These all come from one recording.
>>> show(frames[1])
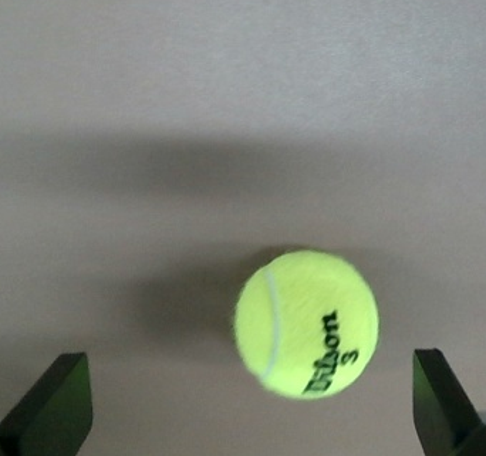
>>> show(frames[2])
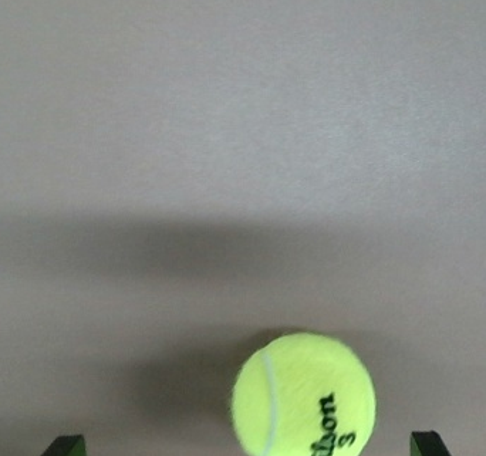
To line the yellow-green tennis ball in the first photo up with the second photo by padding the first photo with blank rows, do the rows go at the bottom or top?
top
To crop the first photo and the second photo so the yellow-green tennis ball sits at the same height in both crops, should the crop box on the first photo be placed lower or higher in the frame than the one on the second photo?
higher
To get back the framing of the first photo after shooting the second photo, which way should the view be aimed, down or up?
down
